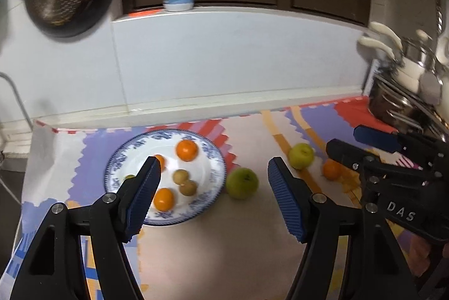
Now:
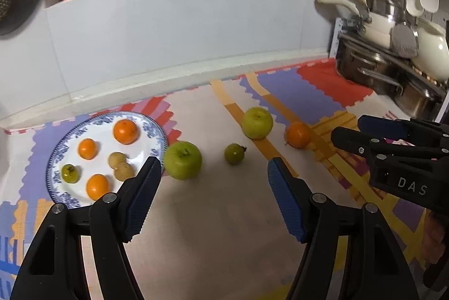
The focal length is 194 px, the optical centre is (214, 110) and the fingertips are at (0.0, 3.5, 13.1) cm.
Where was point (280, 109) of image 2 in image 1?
[318, 143]
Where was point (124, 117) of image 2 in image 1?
[183, 135]
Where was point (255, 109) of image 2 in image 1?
[302, 145]
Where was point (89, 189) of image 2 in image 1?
[156, 201]
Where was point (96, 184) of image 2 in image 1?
[163, 197]
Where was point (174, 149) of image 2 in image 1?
[237, 173]
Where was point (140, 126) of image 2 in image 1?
[199, 146]
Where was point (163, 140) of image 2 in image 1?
[222, 163]
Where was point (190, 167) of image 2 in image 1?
[248, 190]
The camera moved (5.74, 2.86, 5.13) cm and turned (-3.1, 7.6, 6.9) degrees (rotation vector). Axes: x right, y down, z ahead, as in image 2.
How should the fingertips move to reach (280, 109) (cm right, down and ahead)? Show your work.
In image 1: (318, 143)
Lens distortion: too large to triangulate
Estimated depth ≈ 36.2 cm
Right of the camera ≈ 12.9 cm
Down from the camera ≈ -0.1 cm
From the fingertips = (right, down, depth) - fingertips = (12.9, -0.1, 36.2) - (0.0, 3.5, 13.1) = (12.9, -3.6, 23.1) cm
Is that point where the fingertips would close? no
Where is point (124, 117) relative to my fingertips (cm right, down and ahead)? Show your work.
In image 1: (183, 135)
Lens distortion: too large to triangulate
Estimated depth ≈ 33.5 cm
Right of the camera ≈ -16.8 cm
Down from the camera ≈ 1.3 cm
From the fingertips = (right, down, depth) - fingertips = (-16.8, 1.3, 33.5) - (0.0, 3.5, 13.1) = (-16.8, -2.2, 20.4) cm
Is that point where the fingertips would close? no
